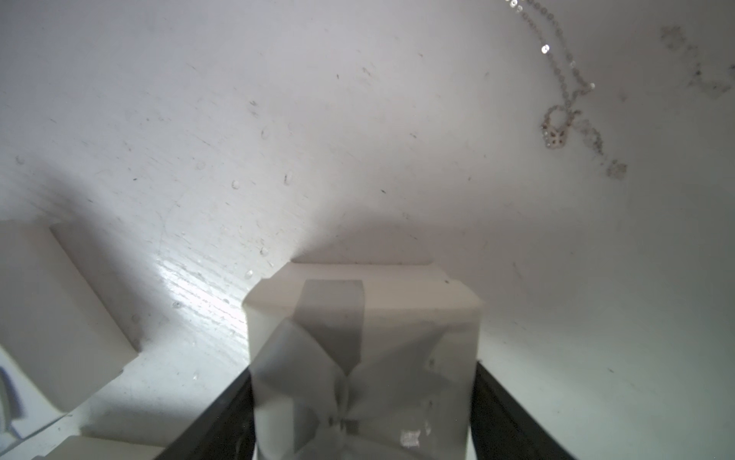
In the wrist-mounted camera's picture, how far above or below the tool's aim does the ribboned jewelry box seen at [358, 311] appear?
Up by 35 millimetres.
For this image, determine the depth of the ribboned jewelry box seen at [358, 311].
74 millimetres.
